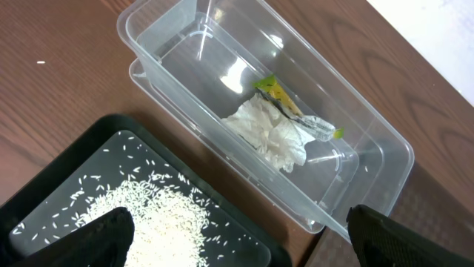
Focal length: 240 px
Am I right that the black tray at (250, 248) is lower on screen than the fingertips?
yes
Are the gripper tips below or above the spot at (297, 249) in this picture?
above
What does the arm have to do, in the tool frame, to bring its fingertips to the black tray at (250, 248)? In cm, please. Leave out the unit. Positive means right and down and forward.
1.6, 18.9, 13.6
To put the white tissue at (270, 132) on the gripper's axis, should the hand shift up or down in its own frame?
down
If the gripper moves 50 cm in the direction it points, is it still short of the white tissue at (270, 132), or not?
no
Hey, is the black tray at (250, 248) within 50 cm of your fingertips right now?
yes
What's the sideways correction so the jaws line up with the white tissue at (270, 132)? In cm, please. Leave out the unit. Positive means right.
4.0
